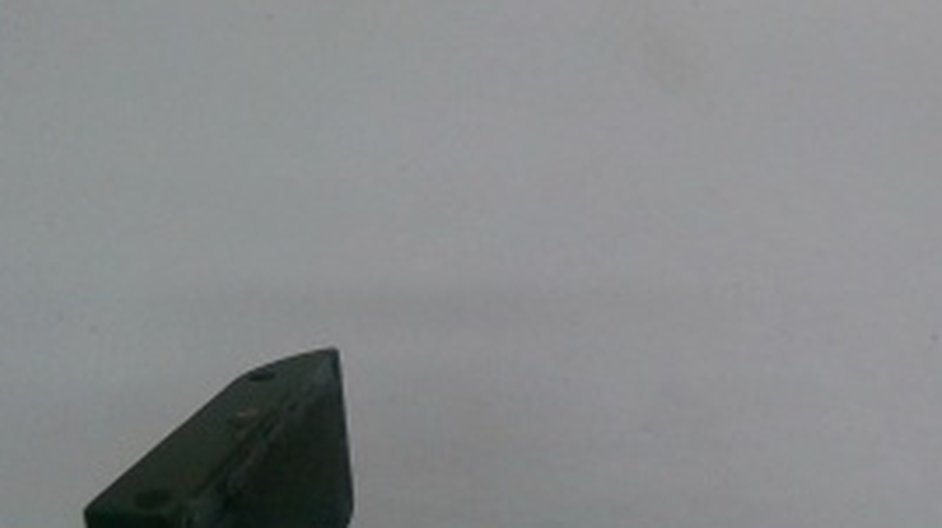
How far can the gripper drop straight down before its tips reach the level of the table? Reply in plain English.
The tips are 0.045 m up.
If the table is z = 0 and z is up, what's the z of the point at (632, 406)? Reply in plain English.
Its height is 0.000 m.
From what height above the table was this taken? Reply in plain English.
The camera is at 0.139 m.
